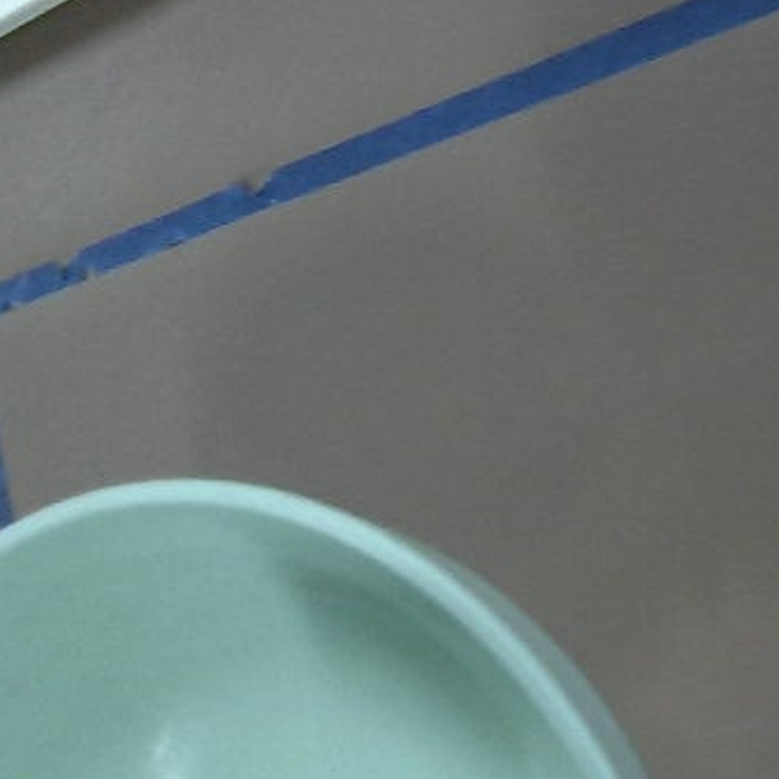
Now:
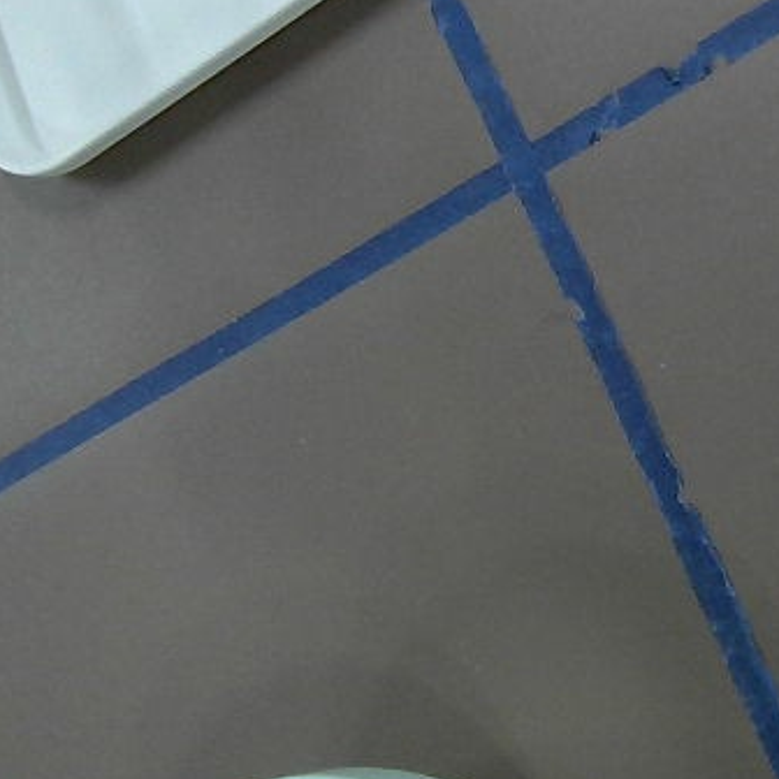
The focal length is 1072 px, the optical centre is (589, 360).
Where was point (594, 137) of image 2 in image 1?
[8, 306]
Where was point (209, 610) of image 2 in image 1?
out of view
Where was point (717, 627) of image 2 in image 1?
hidden
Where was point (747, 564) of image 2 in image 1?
hidden
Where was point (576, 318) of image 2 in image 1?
out of view
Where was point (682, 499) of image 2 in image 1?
hidden
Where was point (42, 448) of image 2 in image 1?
out of view
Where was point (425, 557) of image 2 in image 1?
out of view
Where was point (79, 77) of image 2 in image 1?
out of view
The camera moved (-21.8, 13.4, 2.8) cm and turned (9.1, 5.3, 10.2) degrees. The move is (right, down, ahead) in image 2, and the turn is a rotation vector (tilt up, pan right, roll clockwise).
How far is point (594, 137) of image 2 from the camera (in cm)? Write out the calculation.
Same point in image 1: (8, 306)
Lens distortion: small
Without the rotation = (8, 306) rotated by (-9.1, -5.3, -10.2) degrees = (-120, 599)
Disparity in x = -120 - 594 = -714 px
Pixels from centre = -120 - 589 = -709 px
Depth = (focal length * move right - pixels from centre * move ahead) / disparity = (1072 * (-21.8) - (-709) * 2.8) / (-714) = (-23369.6 - (-1985.2)) / (-714) = -21384.4 / (-714) = 30.0 cm
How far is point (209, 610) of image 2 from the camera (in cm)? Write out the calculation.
Same point in image 1: out of view, so can't triangulate
Estimated depth: about 33.5 cm
